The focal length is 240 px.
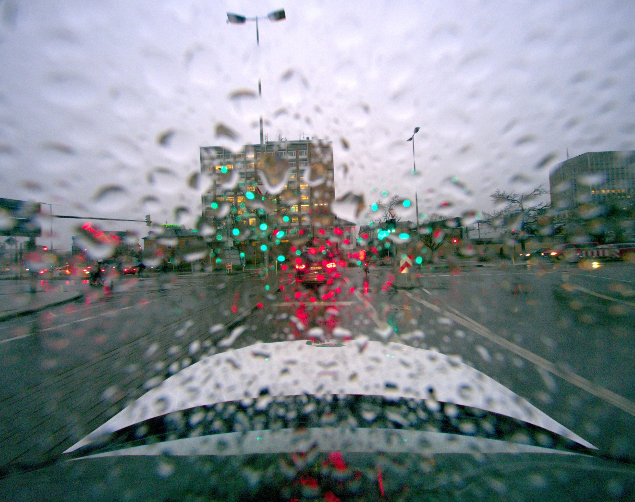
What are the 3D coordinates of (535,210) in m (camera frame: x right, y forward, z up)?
(37.55, 41.76, 6.76)

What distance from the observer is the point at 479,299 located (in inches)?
286

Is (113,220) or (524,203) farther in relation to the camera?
(524,203)

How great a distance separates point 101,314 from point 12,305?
7132 millimetres

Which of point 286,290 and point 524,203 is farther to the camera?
point 524,203

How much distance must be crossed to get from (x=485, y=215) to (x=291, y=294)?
47.7m

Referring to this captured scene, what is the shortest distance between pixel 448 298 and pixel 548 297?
2986 millimetres

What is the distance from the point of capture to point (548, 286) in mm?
9026

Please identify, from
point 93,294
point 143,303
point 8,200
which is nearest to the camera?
point 143,303

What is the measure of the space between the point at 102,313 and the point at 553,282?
16.5m

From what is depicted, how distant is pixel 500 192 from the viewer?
42.5 m

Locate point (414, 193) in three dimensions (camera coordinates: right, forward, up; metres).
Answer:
(5.00, 12.81, 2.99)

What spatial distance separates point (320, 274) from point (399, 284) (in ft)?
11.4

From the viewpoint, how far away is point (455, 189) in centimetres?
945

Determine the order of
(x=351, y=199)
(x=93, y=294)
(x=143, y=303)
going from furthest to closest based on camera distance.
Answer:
(x=93, y=294)
(x=351, y=199)
(x=143, y=303)

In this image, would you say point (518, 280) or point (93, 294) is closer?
point (518, 280)

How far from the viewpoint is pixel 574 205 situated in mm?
20331

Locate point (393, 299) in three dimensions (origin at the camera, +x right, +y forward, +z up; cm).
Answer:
(304, 1016, -210)

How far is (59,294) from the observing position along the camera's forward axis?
12980mm

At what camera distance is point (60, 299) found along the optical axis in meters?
10.9

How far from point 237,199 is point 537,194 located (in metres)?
52.9

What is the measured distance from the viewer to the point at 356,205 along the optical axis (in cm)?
1363

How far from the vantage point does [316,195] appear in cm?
1093
